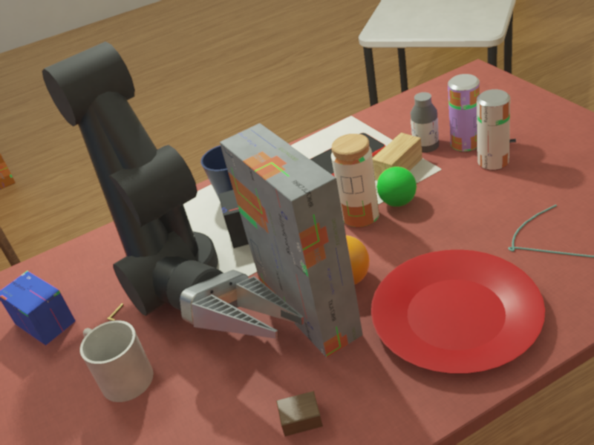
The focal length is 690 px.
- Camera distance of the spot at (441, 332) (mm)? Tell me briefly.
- About 937 mm.
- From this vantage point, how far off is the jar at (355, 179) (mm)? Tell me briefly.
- About 1077 mm from the camera.
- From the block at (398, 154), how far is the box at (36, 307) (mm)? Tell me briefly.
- About 640 mm.
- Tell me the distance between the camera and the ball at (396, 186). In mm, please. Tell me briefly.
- Its depth is about 1125 mm.
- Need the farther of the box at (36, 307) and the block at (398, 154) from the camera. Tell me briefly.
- The block is the more distant one.
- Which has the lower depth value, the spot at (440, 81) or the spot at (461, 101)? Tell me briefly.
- the spot at (461, 101)
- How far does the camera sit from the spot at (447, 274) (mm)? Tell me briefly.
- Close to 1017 mm.
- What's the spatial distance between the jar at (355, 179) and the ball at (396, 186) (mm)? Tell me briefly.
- Best guess: 87 mm.
